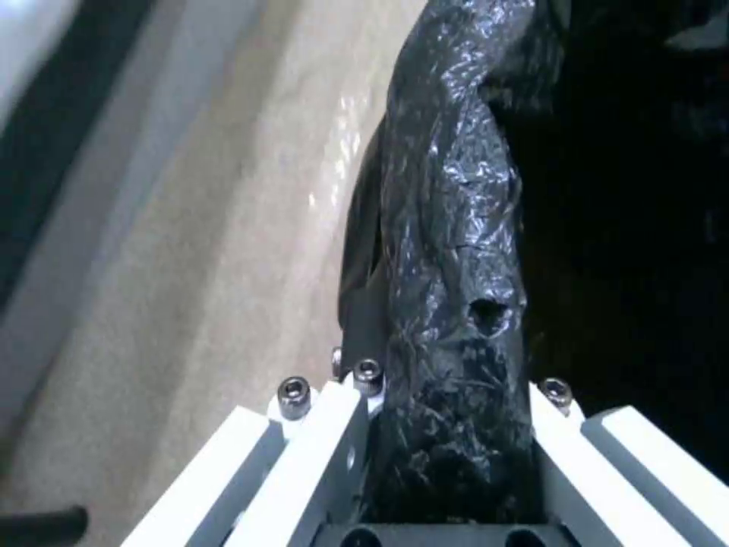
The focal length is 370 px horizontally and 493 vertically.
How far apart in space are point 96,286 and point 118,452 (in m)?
0.162

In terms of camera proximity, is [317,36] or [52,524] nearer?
[52,524]

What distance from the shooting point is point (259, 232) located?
0.493 metres

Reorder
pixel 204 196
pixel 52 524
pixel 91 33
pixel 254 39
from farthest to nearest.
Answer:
pixel 254 39 → pixel 204 196 → pixel 52 524 → pixel 91 33

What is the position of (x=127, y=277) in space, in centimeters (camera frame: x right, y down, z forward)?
(-30.7, 0.0, 47.1)

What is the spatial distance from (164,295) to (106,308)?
0.072 meters

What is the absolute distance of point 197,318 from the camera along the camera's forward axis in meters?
0.456

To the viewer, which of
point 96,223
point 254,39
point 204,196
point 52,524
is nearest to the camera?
point 52,524

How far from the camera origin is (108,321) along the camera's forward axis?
0.454 meters

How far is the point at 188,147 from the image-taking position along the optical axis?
53.1 cm

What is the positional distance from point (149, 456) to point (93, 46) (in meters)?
0.307

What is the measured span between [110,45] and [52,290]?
250 millimetres

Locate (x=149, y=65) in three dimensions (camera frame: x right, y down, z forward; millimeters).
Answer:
(-259, -189, 437)

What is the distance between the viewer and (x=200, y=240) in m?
0.489

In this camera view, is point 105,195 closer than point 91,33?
No

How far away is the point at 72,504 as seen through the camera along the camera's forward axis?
0.388 metres

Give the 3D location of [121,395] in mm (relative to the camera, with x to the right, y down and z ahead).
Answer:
(-284, 102, 426)

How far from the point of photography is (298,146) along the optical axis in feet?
1.755

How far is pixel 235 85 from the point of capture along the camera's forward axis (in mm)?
569

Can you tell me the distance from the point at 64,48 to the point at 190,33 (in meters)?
0.244

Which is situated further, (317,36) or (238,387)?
(317,36)

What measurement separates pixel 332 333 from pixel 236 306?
124mm

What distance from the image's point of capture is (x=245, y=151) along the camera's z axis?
0.532 m
